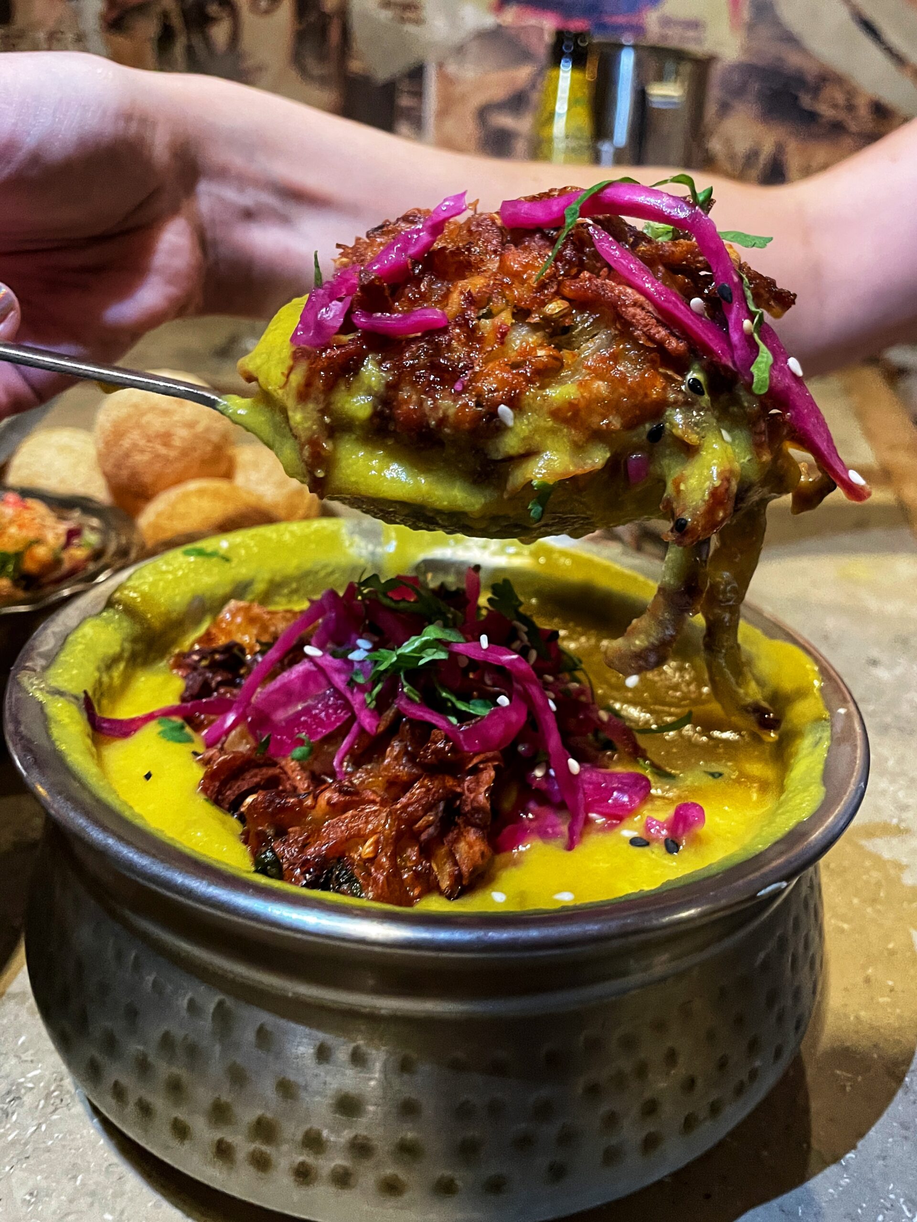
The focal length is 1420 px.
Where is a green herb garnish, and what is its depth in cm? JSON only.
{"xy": [762, 346], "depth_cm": 20.3}
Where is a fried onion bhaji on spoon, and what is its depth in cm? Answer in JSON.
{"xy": [558, 395], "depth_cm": 19.8}
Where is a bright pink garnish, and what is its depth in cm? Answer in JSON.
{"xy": [731, 303], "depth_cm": 20.5}
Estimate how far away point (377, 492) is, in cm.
20.5
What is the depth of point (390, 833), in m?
0.21
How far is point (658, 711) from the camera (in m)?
0.27
